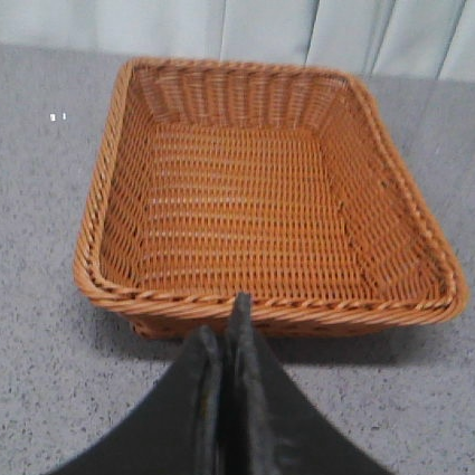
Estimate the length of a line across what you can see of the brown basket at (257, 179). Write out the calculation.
Real size ≈ 24.3 cm
Opposite edges: (88, 197), (421, 197)
Apparent size = 421 - 88 = 333 px
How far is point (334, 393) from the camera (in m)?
0.353
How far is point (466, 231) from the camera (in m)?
0.500
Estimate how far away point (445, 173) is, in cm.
57.2
